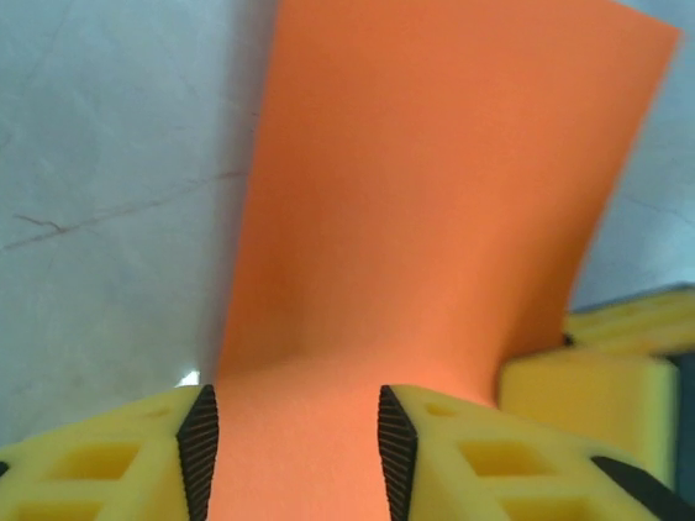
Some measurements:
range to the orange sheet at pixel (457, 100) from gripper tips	79 millimetres.
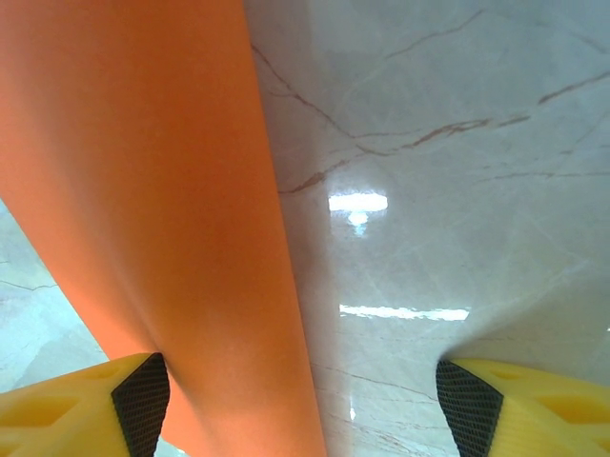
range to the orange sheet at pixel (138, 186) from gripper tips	59 millimetres.
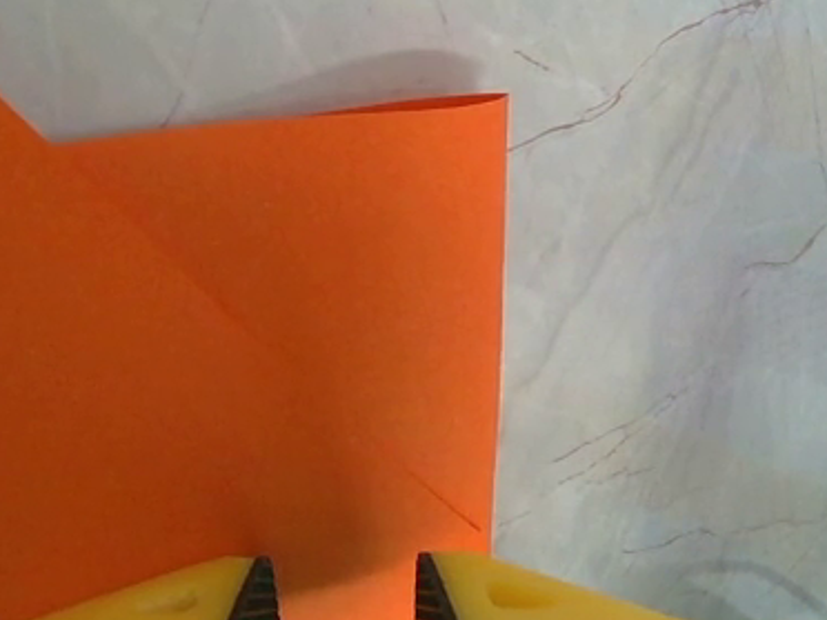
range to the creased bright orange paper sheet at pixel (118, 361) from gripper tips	38 millimetres.
